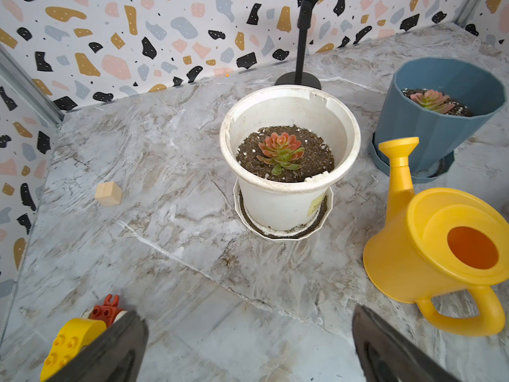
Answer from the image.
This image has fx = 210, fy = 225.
- Tell me whether the blue pot at (426, 132) is left or right of the end effector.
- Right.
- Along the line the hand is pointing, how far ahead of the fingertips does the blue pot at (426, 132) lie? (in cm)
- 23.9 cm.
- tool tip to the succulent at (281, 150), in tool frame
(in cm)
- Right: 4.3 cm, up: 1.5 cm, forward: 21.6 cm.
- How far away is the white pot at (281, 205) from the hand's fingertips? (in cm)
- 18.1 cm.
